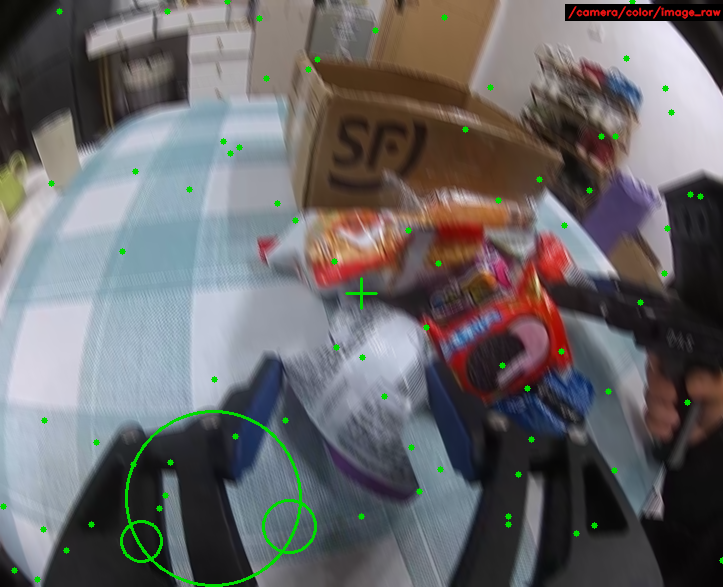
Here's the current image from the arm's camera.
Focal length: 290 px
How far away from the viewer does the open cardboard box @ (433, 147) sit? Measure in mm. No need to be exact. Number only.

155

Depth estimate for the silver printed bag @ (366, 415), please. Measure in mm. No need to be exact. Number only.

94

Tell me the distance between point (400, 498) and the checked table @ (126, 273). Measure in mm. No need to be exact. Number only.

198

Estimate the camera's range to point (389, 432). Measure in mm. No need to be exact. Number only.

91

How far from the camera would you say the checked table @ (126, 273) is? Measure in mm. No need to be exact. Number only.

143

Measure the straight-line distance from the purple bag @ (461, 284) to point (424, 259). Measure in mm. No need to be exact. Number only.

26

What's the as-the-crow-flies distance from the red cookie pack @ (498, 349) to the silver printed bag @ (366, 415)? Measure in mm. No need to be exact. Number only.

68

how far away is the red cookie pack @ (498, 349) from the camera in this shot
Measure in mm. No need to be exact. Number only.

120

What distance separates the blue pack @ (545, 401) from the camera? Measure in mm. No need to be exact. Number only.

125

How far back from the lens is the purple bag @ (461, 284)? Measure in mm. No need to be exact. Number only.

139

